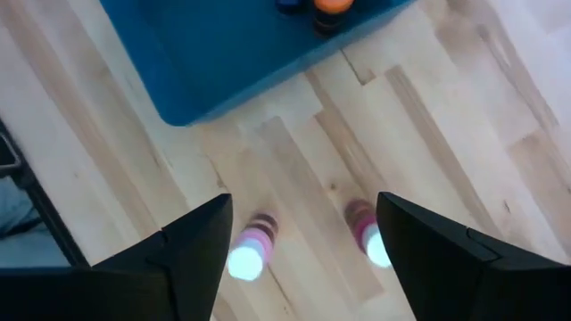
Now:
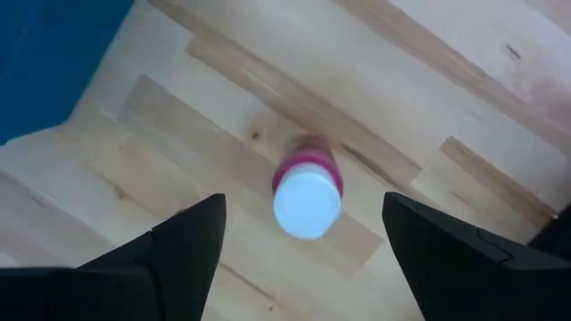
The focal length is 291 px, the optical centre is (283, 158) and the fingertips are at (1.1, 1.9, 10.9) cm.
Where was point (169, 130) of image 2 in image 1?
[278, 157]
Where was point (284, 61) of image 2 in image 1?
[372, 149]
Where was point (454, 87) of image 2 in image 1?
[466, 212]
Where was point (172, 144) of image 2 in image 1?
[275, 167]
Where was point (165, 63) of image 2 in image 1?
[296, 116]
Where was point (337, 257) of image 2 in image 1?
[349, 291]
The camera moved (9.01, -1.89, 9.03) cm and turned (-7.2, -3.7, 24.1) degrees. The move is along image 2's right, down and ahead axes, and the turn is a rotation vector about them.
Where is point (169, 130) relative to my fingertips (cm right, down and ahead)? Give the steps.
In image 1: (278, 157)
Lens distortion: small
Corrected for the turn = (278, 157) rotated by (7.2, 3.7, -24.1) degrees = (289, 120)
Parallax in x = 289 - 169 = 120 px
Pixels from centre = 289 - 283 = 6 px
Depth = (focal length * move right - pixels from centre * move ahead) / parallax = (291 * 9.01 - 6 * 9.03) / 120 = (2621.91 - 54.18) / 120 = 2567.73 / 120 = 21.4 cm
Right of the camera = (x - centre x) * depth / focal length = (169 - 283) * 21.4 / 291 = -8.4 cm
Down from the camera = (y - centre y) * depth / focal length = (130 - 158) * 21.4 / 291 = -2.1 cm
From the fingertips = (right, down, depth) - fingertips = (-8.4, -2.1, 21.4) - (1.1, 1.9, 10.9) = (-9.5, -4.0, 10.5) cm
Would the fingertips close on that exact spot? no
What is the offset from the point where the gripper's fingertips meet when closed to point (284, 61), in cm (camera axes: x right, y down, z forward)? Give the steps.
In image 1: (372, 149)
Lens distortion: small
Corrected for the turn = (372, 149) rotated by (7.2, 3.7, -24.1) degrees = (375, 71)
Parallax in x = 375 - 284 = 91 px
Pixels from centre = 375 - 283 = 92 px
Depth = (focal length * move right - pixels from centre * move ahead) / parallax = (291 * 9.01 - 92 * 9.03) / 91 = (2621.91 - 830.76) / 91 = 1791.15 / 91 = 19.7 cm
Right of the camera = (x - centre x) * depth / focal length = (284 - 283) * 19.7 / 291 = 0.1 cm
Down from the camera = (y - centre y) * depth / focal length = (61 - 158) * 19.7 / 291 = -6.6 cm
From the fingertips = (right, down, depth) - fingertips = (0.1, -6.6, 19.7) - (1.1, 1.9, 10.9) = (-1.0, -8.5, 8.8) cm
Would the fingertips close on that exact spot? no
